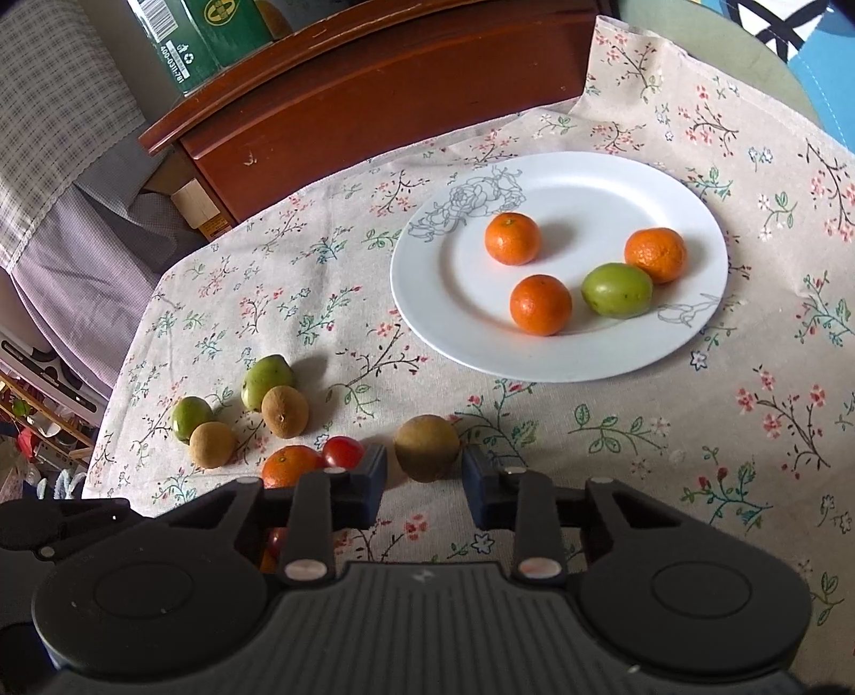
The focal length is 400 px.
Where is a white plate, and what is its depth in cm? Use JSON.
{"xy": [589, 187], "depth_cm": 24.8}
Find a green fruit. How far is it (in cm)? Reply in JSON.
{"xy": [618, 289], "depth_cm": 16.6}
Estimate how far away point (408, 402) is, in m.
0.204
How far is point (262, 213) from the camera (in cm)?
39.6
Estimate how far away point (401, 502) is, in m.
0.172
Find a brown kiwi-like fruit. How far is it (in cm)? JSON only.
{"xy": [426, 446], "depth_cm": 14.2}
